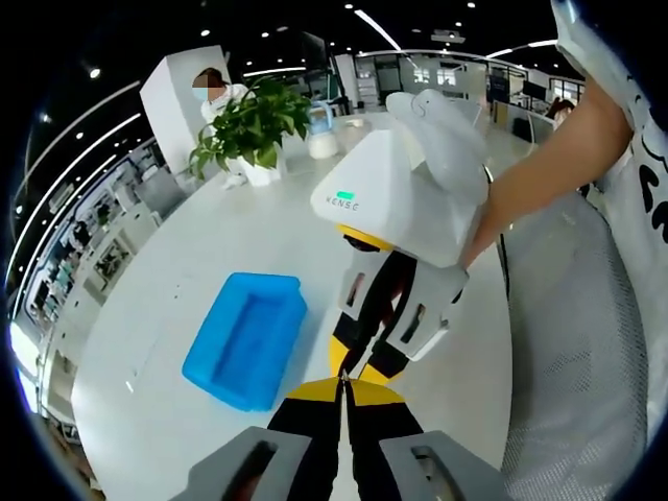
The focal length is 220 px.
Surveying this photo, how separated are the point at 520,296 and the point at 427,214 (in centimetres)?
28.2

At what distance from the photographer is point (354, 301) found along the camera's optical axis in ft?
0.529

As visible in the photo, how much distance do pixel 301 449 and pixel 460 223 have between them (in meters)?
0.102

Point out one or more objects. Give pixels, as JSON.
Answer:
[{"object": "white column", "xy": [189, 94]}]

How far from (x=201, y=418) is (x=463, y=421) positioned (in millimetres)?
326

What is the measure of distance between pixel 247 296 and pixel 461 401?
325 mm

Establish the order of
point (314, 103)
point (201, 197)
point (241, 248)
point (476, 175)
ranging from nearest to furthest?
point (476, 175) → point (241, 248) → point (314, 103) → point (201, 197)

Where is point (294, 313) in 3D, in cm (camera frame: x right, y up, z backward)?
(-6.4, -5.5, -26.6)

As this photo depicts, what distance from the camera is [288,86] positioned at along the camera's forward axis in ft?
1.510

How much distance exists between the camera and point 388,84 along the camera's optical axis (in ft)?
14.264

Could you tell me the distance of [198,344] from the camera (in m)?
0.228

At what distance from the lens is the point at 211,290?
0.361 meters

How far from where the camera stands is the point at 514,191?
5.10 inches

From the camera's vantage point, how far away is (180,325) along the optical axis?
319mm

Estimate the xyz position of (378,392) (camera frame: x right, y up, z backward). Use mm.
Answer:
(15, -56, -89)

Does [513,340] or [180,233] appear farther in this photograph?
[180,233]

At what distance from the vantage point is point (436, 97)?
5.7 centimetres

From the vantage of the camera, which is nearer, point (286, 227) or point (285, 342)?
point (285, 342)
